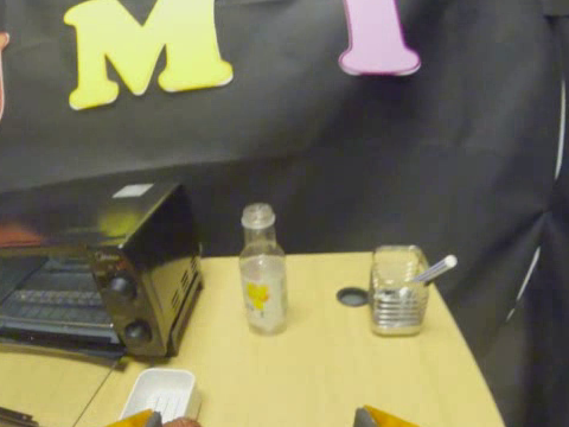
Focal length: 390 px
For this image, determine the depth of the small white rectangular dish at x=161, y=392. A rough figure will do.
0.36 m.
Tell me how far into the scene the surface at x=283, y=271 sits, measured from the camera. A rough figure will do.
0.48 m.
Is the surface at x=72, y=50 or is the surface at x=176, y=287 the farther one from the camera?
The surface at x=72, y=50.
How much farther than the surface at x=421, y=374 is the surface at x=505, y=83 from the camera? A rough figure will do.
0.27 m.
Tell me: the surface at x=326, y=48 or the surface at x=130, y=345, which is nearer the camera?
The surface at x=130, y=345.
